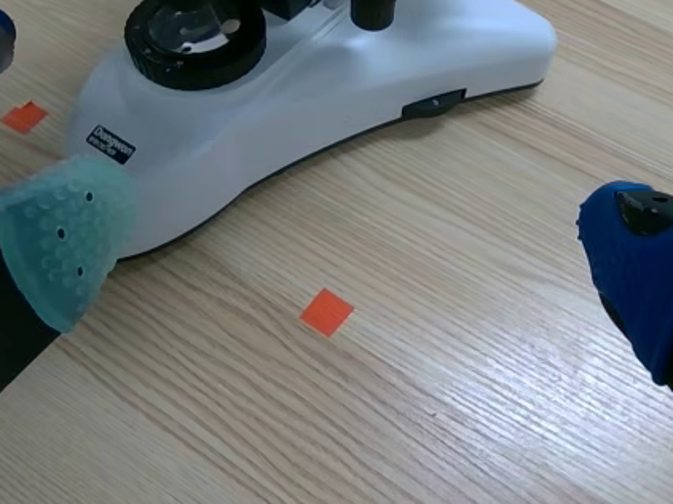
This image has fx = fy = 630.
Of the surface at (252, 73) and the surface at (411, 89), the surface at (252, 73) is higher.
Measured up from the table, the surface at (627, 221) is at 20.9 centimeters.
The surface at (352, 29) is 6.5 centimeters above the table.
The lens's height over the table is 29.1 centimeters.
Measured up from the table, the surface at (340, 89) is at 5.3 centimeters.
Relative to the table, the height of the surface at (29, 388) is 0.0 centimeters.
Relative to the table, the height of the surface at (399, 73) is 4.9 centimeters.
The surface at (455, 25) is 5.7 centimeters above the table.
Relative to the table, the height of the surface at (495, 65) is 3.5 centimeters.
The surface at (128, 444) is 0.0 centimeters above the table.
